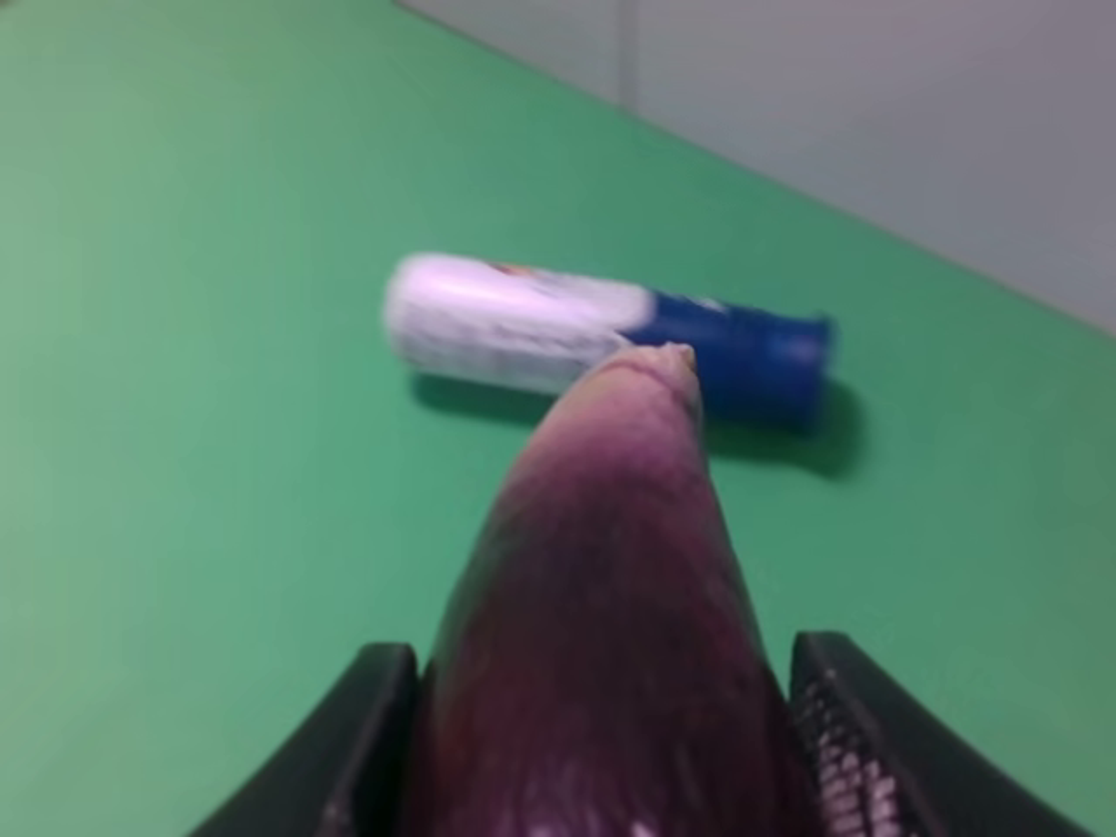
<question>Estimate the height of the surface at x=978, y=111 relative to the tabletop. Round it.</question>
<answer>around 3 inches</answer>
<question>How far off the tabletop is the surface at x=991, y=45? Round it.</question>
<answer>around 4 inches</answer>
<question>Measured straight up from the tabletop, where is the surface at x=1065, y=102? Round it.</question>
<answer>around 3 inches</answer>
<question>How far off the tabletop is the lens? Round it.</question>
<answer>around 13 inches</answer>
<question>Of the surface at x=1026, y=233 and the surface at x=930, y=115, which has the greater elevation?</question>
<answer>the surface at x=930, y=115</answer>
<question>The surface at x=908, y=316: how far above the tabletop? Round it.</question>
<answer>around 0 inches</answer>
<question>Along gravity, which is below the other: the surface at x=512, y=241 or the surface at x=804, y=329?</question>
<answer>the surface at x=512, y=241</answer>
